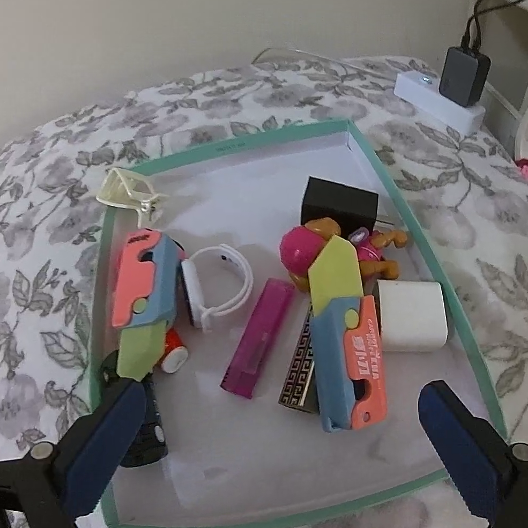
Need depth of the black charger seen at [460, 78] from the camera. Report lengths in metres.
0.274m
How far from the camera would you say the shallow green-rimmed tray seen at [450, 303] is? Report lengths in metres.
0.187m
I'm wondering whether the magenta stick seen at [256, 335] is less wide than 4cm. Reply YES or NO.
YES
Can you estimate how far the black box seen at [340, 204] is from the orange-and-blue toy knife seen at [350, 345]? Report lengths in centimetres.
9.8cm
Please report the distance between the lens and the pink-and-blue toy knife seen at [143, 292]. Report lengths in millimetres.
191mm
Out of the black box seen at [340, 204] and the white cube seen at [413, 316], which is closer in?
The white cube
